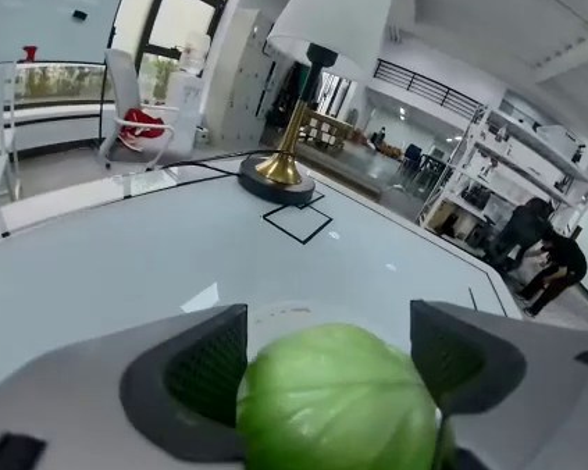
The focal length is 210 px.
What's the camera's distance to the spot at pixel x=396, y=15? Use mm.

about 1745 mm

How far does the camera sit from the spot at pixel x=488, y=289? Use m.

about 0.303 m

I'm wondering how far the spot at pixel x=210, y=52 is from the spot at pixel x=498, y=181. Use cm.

about 421.4 cm

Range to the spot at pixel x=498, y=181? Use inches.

about 72.0 in

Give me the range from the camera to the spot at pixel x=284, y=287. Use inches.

about 7.9 in

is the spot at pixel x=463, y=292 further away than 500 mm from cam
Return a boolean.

false

